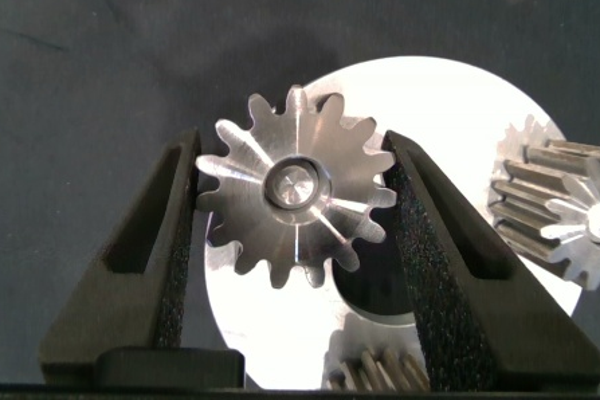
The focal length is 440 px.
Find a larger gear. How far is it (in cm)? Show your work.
Position in the image: (297, 196)
Edge pixels: (293, 87), (298, 265)
Apparent size = √((298 − 293)² + (265 − 87)²) = 178 px
Real size ≈ 4.3 cm
Distance from the camera = focal length × real size ÷ apparent size = 440 × 4.3 ÷ 178 = 10.6 cm
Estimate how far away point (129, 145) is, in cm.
15.5
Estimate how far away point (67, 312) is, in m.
0.070
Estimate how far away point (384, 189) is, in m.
0.106
